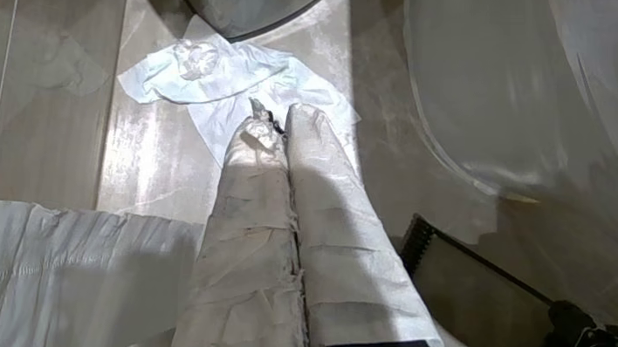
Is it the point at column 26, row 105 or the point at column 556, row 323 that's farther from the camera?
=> the point at column 556, row 323
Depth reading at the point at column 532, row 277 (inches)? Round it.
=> 27 in
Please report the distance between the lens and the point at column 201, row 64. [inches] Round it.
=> 26 in
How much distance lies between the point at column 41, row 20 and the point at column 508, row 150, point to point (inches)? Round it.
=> 18 in
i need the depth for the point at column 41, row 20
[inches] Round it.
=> 16 in
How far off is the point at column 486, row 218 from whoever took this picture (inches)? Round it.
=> 27 in
